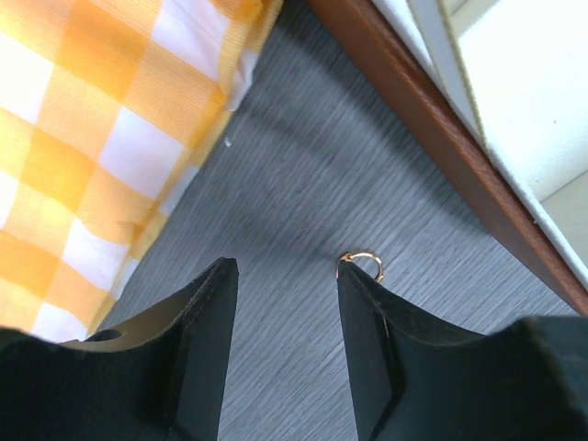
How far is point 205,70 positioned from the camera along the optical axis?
12.2cm

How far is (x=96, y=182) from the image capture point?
139 mm

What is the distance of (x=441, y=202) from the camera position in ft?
0.489

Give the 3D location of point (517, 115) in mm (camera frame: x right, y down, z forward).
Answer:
(79, -38, 127)

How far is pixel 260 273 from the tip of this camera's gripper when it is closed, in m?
0.019

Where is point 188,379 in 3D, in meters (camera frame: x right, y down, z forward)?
(-0.023, 0.035, 0.079)

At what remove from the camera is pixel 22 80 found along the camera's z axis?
0.412 ft

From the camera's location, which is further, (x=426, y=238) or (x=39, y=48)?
(x=426, y=238)

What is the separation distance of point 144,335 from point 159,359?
12mm

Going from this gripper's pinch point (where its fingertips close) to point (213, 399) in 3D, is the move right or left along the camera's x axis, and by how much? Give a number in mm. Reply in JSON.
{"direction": "left", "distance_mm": 21}

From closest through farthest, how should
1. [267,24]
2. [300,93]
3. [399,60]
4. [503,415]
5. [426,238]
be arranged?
[503,415] < [399,60] < [267,24] < [300,93] < [426,238]

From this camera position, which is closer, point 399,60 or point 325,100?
point 399,60

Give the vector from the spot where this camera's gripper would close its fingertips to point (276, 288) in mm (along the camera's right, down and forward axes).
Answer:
(-5, 12, 17)

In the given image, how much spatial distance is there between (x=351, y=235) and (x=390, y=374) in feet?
0.282

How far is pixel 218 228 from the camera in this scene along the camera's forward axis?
0.155m

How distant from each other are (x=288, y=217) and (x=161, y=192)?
0.169 feet

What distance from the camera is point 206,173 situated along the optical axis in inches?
5.73

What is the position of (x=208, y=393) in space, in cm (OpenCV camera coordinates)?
(-2.3, 4.6, 9.7)

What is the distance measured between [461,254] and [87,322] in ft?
0.570

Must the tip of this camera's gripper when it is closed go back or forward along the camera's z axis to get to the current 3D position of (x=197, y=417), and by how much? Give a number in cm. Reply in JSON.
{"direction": "back", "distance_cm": 6.3}

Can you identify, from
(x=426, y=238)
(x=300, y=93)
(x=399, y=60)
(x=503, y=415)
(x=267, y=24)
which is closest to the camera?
(x=503, y=415)

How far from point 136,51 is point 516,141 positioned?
138mm

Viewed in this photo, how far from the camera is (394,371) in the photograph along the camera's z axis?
7.1 centimetres

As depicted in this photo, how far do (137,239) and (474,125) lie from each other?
0.429 ft

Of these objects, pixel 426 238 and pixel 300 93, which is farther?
pixel 426 238

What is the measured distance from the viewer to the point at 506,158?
77 mm

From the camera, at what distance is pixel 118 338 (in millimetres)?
68
